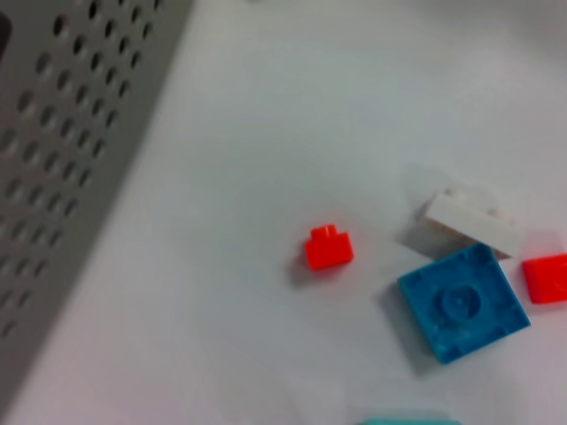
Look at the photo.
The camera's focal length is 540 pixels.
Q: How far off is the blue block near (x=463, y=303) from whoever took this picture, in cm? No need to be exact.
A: Close to 18 cm.
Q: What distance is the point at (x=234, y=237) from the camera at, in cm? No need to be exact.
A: 20 cm.
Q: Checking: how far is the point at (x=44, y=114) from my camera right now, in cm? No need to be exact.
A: Looks like 14 cm.
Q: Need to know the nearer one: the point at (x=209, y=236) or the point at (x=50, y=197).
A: That's the point at (x=50, y=197).
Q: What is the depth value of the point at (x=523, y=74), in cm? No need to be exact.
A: Roughly 20 cm.
